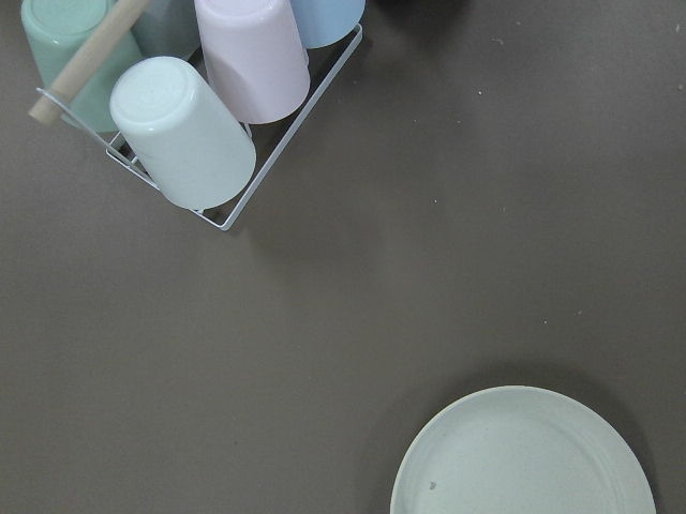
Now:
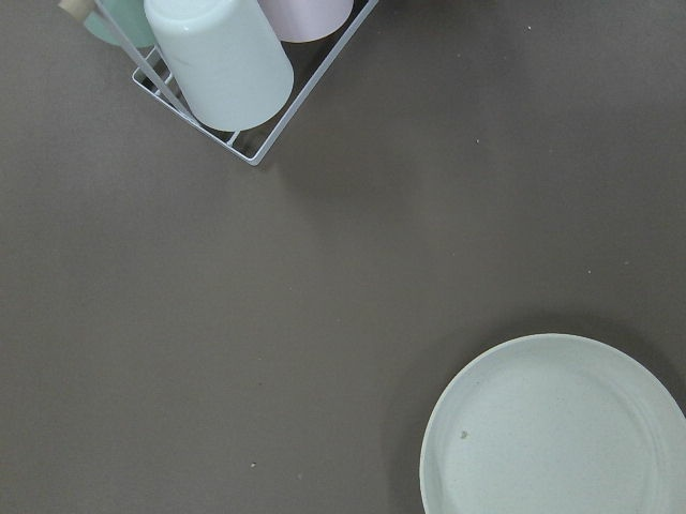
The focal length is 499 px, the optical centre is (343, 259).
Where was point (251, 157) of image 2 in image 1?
[221, 224]
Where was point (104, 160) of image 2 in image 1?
[80, 229]
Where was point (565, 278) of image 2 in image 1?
[523, 330]
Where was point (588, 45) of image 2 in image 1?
[536, 107]
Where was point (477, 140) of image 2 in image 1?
[435, 200]
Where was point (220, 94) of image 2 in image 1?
[184, 181]
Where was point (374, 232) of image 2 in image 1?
[341, 291]
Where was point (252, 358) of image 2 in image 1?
[227, 418]
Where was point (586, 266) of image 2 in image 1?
[542, 317]
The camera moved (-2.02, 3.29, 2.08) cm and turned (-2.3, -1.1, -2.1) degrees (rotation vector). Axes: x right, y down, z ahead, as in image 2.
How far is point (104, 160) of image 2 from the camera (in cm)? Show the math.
Match in image 1: (80, 229)
Lens distortion: small
With the camera's turn undone = (80, 229) rotated by (2.3, 1.1, 2.1) degrees = (93, 200)
Shift in y = 200 − 160 = 40 px
Pixels from centre = 200 − 259 = -59 px
Depth = (focal length × move down − pixels from centre × move ahead) ÷ shift = (499 × 3.29 − (-59) × 2.08) ÷ 40 = (1641.71 − (-122.72)) ÷ 40 = 1764.43 ÷ 40 = 44.1 cm
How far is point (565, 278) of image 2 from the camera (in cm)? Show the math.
Match in image 1: (523, 330)
Lens distortion: small
With the camera's turn undone = (523, 330) rotated by (2.3, 1.1, 2.1) degrees = (531, 317)
Shift in y = 317 − 278 = 39 px
Pixels from centre = 317 − 259 = 58 px
Depth = (focal length × move down − pixels from centre × move ahead) ÷ shift = (499 × 3.29 − 58 × 2.08) ÷ 39 = (1641.71 − 120.64) ÷ 39 = 1521.07 ÷ 39 = 39.0 cm
